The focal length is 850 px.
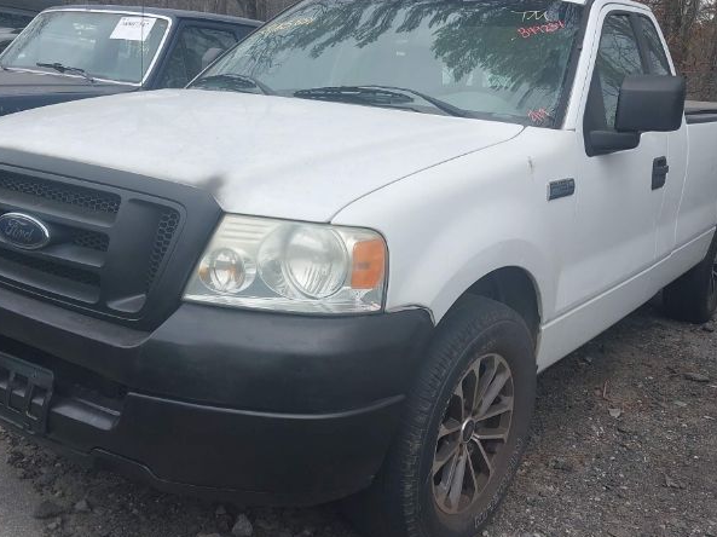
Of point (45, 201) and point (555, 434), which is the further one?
point (555, 434)

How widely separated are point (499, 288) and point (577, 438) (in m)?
1.18

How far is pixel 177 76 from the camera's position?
20.0 ft

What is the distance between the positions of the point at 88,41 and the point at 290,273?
4630 mm

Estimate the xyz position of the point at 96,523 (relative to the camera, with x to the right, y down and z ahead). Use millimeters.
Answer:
(-897, 869, 2847)

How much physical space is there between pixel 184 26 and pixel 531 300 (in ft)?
13.3

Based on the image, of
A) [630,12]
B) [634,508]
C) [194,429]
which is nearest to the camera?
[194,429]

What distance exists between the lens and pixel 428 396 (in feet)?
8.00

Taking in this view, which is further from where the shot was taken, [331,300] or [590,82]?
[590,82]

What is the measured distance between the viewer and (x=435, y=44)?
358 centimetres

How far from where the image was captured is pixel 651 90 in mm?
3271

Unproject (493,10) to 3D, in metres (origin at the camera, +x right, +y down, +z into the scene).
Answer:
(0.58, -1.12, 3.72)

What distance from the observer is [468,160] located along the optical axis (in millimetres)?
2720

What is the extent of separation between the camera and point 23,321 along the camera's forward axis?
2.39m

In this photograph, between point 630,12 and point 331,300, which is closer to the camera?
point 331,300

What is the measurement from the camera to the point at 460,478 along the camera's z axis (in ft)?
9.25

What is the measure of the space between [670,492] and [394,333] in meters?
1.82

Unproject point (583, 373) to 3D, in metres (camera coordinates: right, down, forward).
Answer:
(1.24, 0.58, 4.70)

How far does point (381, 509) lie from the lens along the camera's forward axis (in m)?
2.54

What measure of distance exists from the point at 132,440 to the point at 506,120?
1.84 meters

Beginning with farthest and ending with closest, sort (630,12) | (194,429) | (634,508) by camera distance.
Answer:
(630,12) → (634,508) → (194,429)

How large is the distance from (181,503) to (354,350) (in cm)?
120

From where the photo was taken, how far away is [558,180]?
10.3ft
